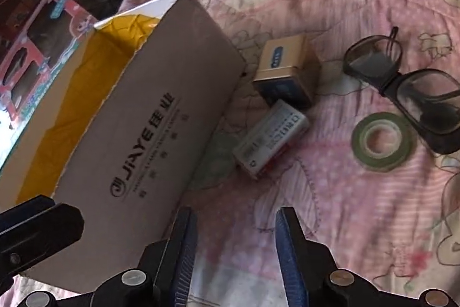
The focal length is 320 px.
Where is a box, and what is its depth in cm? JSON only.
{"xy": [289, 64], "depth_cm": 27.4}
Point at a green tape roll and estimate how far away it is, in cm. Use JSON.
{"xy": [393, 134], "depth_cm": 22.8}
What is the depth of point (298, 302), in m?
0.08
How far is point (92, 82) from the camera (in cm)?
45.8
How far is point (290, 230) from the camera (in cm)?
10.2
